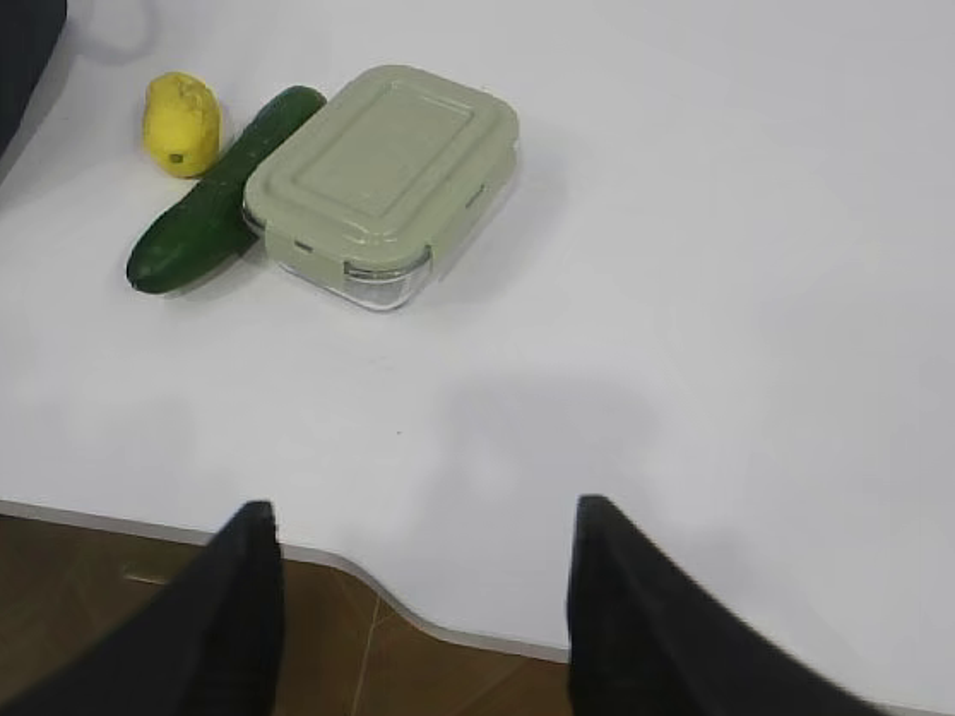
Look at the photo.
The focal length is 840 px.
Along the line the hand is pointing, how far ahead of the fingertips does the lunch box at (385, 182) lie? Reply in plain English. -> About 31.4 cm along the axis.
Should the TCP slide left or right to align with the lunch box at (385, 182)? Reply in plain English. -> Looks like left.
